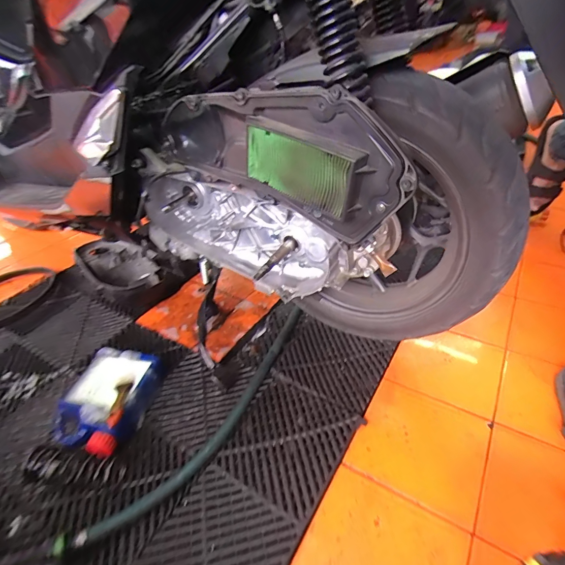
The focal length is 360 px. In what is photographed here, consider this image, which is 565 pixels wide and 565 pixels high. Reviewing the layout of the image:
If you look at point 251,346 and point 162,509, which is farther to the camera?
point 251,346

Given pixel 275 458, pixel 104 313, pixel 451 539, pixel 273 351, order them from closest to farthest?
pixel 451 539, pixel 275 458, pixel 273 351, pixel 104 313

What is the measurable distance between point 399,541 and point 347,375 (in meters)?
0.292

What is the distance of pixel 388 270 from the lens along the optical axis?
1.614 ft

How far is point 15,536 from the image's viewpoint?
520mm

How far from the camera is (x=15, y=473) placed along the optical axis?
59.3 centimetres

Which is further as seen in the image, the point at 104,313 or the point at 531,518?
the point at 104,313

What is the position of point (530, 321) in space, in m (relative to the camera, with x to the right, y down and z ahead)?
(0.590, 0.092, 0.856)

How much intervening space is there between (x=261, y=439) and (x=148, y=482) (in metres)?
0.195

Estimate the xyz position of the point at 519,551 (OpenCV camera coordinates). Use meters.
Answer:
(0.316, 0.359, 0.481)

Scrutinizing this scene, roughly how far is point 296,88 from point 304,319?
1.715ft

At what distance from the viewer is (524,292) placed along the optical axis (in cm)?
88.0

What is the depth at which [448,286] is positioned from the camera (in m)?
0.586

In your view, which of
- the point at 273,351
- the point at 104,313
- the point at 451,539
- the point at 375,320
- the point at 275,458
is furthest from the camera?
the point at 104,313

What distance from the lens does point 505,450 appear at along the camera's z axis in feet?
1.951

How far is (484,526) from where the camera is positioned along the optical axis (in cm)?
50.8

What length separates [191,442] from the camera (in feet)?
2.076

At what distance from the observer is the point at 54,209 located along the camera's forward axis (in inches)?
29.79

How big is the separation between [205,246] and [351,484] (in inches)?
19.95

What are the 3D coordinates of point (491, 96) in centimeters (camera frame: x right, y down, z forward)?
(33.6, -30.0, 57.9)

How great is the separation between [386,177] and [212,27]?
1.894ft

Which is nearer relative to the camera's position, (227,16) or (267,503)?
(267,503)

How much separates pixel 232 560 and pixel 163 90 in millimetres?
791
